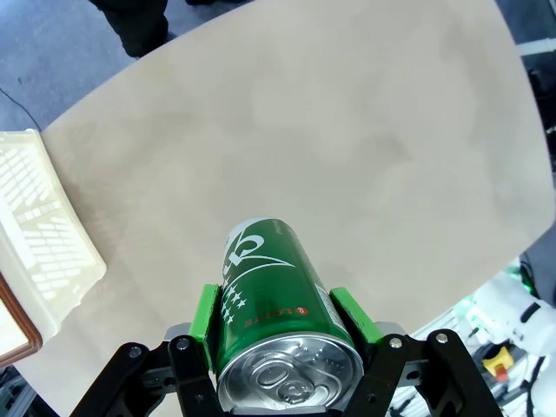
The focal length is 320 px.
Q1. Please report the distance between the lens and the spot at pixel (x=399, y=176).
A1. 43.8 cm.

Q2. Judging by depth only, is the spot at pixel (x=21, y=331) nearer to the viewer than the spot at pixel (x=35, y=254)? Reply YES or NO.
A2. YES.

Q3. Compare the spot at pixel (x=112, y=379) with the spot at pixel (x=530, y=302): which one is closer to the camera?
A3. The spot at pixel (x=112, y=379).

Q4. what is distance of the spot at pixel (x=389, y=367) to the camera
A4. 8.6 cm.

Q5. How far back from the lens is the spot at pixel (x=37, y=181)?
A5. 33.7 cm.

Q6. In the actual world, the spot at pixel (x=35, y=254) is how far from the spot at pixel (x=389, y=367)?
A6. 36.2 cm.

